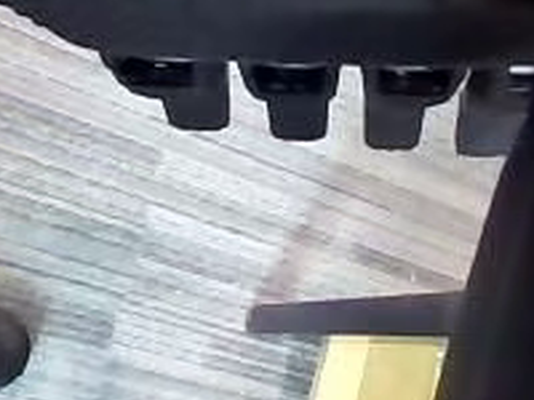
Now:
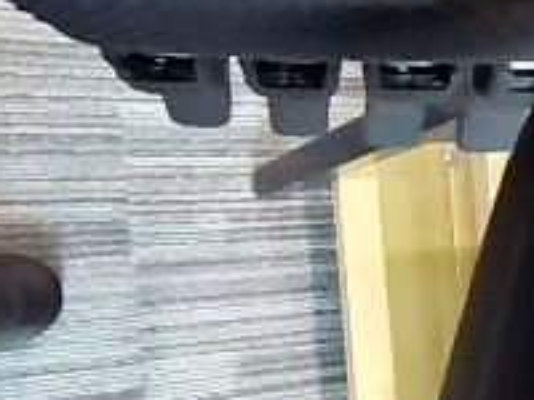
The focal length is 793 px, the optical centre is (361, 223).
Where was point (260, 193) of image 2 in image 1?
[251, 330]
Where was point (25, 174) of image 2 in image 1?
[37, 243]
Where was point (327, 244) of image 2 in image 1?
[298, 399]
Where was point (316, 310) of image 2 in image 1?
out of view
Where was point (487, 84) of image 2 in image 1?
on the gripper
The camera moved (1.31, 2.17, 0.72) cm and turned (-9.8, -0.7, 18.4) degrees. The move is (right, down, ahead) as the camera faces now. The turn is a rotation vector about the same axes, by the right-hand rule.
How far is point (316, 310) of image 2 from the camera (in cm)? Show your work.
Match in image 1: out of view, so can't triangulate
Depth ≈ 61.4 cm
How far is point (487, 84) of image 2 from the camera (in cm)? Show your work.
Match in image 1: it moves with the camera, so can't triangulate
Depth ≈ 9.1 cm
